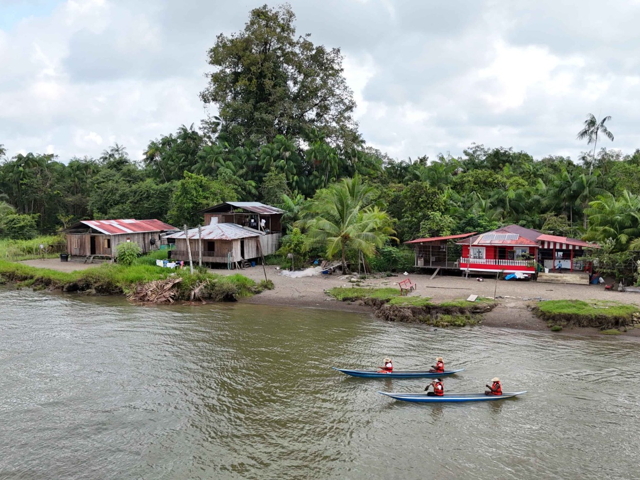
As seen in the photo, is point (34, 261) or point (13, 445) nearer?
point (13, 445)

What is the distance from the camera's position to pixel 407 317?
2335 cm

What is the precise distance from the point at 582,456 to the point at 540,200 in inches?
1220

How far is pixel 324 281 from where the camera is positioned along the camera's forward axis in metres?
30.6

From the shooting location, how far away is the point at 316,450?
12087 millimetres

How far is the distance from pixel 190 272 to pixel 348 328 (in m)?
11.1

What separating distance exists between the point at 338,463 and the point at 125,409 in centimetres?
659

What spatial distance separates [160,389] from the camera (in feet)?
51.4

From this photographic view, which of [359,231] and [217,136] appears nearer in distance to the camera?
[359,231]

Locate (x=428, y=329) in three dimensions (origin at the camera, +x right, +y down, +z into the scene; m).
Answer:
(4.80, 3.99, 22.02)

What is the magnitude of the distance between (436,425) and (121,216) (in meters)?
42.3

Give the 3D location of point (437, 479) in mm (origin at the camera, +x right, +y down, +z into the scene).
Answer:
(2602, 5291, 10963)

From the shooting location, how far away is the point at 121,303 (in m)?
27.5

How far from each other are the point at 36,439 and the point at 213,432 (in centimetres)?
448

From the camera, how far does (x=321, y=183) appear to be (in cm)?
5219

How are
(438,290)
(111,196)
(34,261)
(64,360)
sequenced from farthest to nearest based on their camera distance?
(111,196)
(34,261)
(438,290)
(64,360)

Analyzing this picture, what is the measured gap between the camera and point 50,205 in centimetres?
5698

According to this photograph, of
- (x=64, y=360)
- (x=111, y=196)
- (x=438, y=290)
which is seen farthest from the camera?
(x=111, y=196)

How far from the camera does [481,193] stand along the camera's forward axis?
142 ft

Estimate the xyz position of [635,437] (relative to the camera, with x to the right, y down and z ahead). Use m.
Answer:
(8.06, 5.03, 12.63)

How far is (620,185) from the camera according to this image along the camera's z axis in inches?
1508

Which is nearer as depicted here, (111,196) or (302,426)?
(302,426)

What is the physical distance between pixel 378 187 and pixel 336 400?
32561 millimetres
